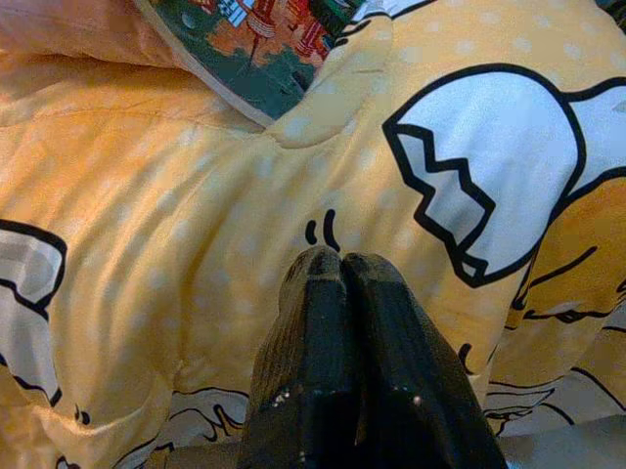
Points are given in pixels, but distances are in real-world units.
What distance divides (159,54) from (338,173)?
0.435 feet

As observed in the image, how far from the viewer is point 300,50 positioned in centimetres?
23.9

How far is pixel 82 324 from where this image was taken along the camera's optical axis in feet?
0.728

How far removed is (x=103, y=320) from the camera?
8.63 inches

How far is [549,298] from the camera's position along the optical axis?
0.263 meters

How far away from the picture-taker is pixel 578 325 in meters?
0.300

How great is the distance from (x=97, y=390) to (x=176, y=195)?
0.132 meters

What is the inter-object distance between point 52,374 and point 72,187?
0.418 feet

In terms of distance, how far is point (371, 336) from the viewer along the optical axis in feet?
0.220

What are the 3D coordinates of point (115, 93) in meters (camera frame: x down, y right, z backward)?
(-0.091, -0.125, -0.249)

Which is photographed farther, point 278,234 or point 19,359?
point 19,359

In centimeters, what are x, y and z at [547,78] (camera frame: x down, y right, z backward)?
(-8.6, 12.7, -21.3)

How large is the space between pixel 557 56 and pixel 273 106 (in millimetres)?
162

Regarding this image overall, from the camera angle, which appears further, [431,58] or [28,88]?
[28,88]

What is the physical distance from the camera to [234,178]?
0.690 feet

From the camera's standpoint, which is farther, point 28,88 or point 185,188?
point 28,88

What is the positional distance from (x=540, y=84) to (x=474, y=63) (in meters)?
0.036

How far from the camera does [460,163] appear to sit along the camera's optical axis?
0.675ft

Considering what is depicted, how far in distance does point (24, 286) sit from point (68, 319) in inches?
1.33

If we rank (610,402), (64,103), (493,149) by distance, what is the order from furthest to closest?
(610,402), (64,103), (493,149)

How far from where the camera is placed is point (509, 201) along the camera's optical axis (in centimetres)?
20.8

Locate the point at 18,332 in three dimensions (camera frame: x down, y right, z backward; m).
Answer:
(0.058, -0.181, -0.243)

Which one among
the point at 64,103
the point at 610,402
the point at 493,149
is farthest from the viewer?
the point at 610,402
